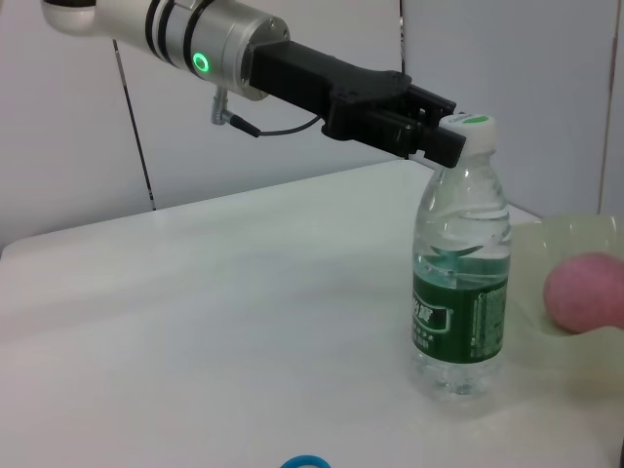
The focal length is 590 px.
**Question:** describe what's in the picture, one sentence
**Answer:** A robot arm with a black gripper reaches toward the cap of a clear water bottle on a white table, next to a pale bowl holding a round pink object.

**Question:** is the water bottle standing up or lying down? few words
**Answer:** Standing upright

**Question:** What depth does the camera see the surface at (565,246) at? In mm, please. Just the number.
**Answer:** 540

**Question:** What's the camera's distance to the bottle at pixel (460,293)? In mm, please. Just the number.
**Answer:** 362

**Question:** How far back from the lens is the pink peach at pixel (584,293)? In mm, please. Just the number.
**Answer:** 443

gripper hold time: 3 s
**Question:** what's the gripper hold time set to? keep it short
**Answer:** 3 s

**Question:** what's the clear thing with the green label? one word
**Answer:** Bottle

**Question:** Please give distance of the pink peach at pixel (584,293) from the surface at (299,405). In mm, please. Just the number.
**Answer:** 226

